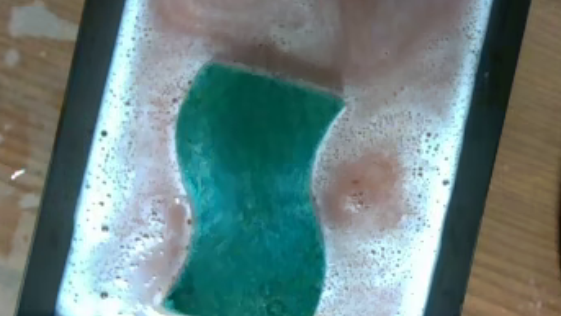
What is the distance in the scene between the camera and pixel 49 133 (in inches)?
10.30

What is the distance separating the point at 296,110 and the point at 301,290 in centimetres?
8.9

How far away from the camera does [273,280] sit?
0.26 metres

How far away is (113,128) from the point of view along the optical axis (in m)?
0.26

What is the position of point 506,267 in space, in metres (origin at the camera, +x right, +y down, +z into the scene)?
(0.125, 0.060, 0.278)

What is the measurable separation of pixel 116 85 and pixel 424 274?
17.6 centimetres

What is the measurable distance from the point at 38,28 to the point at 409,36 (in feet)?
0.57

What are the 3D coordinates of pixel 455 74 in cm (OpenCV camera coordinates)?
(9.1, -4.3, 27.1)

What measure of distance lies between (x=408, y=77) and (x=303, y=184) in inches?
3.00

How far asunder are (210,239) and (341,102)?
9.3 cm

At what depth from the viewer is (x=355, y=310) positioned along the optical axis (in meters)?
0.27

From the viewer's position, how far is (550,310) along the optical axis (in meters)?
0.28

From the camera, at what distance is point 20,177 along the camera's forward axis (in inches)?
10.25

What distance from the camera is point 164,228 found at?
258 millimetres

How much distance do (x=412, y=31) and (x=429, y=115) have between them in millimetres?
43

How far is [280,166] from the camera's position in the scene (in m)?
0.26

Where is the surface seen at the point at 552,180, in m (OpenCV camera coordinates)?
(0.152, 0.012, 0.281)

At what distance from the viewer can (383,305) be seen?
266mm
